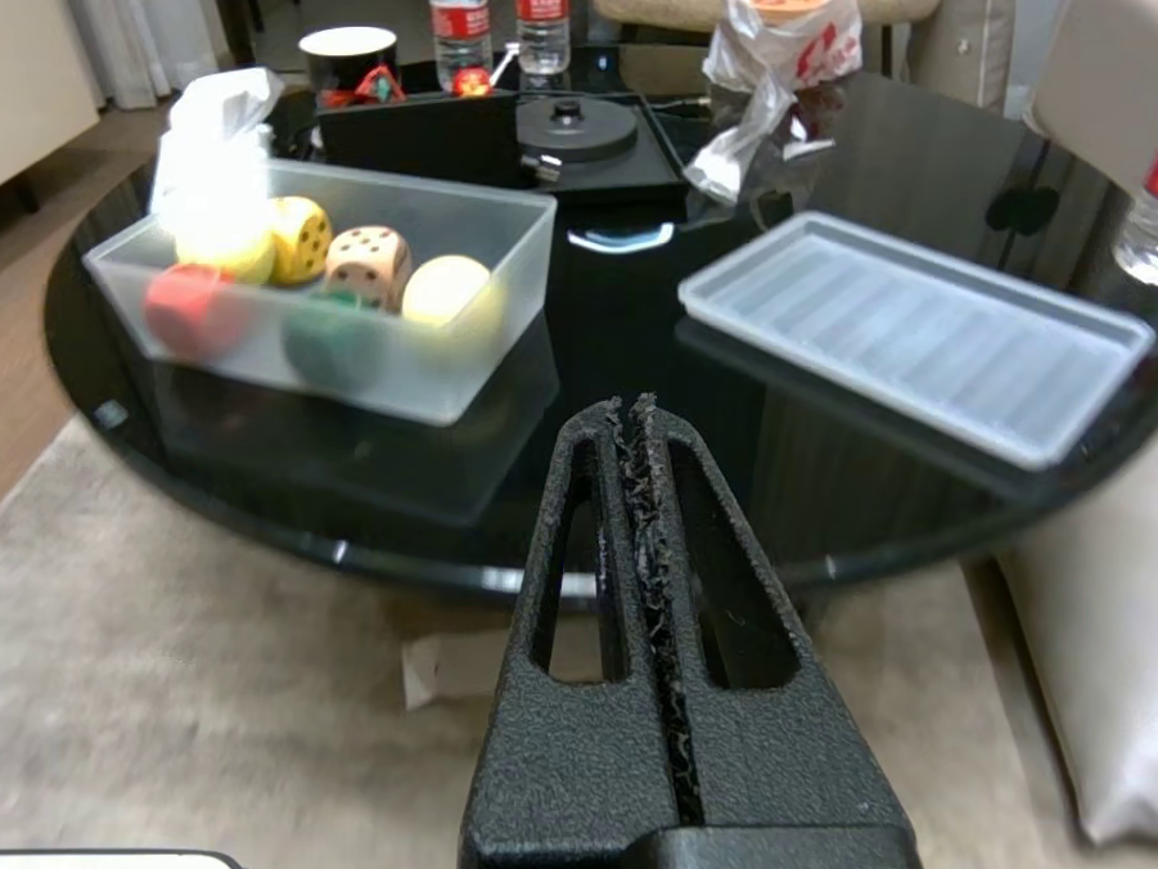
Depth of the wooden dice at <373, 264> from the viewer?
56.6 cm
